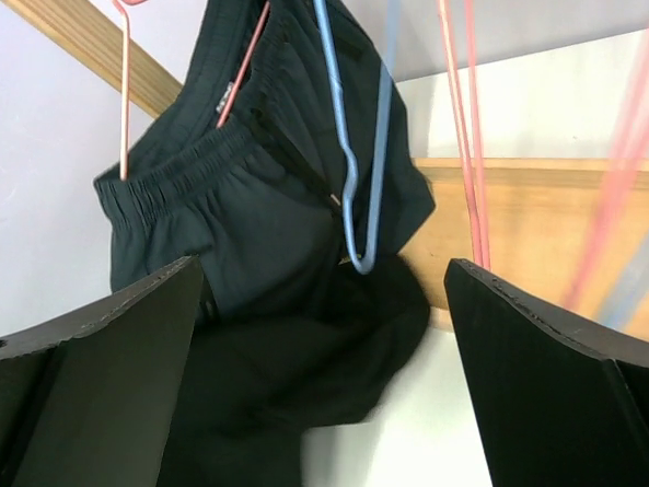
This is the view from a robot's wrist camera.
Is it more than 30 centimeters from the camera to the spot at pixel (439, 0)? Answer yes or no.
yes

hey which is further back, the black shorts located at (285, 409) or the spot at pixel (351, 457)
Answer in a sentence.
It's the spot at pixel (351, 457).

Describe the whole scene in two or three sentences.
A dark garment with a gathered waistband hangs in front of pale walls, with pink and blue hangers around it. Pieces of light brown wood run along the walls behind. The two dark jaws of a gripper reach in from the bottom corners, open and apart.

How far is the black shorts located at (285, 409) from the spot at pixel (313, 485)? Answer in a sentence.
They're about 20.8 centimeters apart.

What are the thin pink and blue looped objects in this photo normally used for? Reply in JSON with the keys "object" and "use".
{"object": "clothes hangers", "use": "hanging up clothes"}

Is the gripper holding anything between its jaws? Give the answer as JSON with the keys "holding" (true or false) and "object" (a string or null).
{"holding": false, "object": null}

